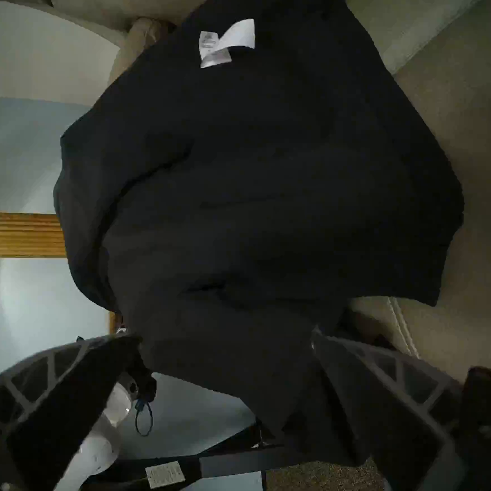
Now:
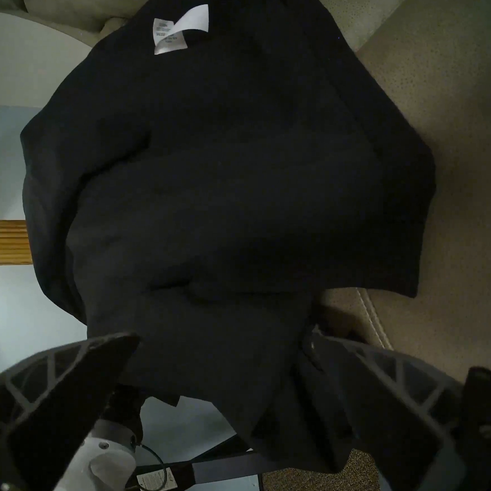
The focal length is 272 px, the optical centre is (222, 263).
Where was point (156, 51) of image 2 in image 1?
[202, 65]
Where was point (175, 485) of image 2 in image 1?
[182, 478]
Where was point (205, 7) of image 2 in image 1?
[251, 22]
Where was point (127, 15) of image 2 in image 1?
[155, 16]
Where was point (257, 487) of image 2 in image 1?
[260, 483]
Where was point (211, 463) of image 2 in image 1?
[218, 458]
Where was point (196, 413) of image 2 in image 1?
[207, 408]
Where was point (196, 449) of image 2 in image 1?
[204, 444]
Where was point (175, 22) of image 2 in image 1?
[220, 35]
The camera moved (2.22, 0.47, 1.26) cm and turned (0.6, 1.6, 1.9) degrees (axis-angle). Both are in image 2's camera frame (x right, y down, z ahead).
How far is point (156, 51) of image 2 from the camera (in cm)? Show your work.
Same point in image 1: (202, 65)
Lens distortion: too large to triangulate
Depth by eye: about 17.8 cm
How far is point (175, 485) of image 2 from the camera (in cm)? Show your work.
Same point in image 1: (182, 478)
Lens distortion: too large to triangulate
Depth by eye: about 69.8 cm
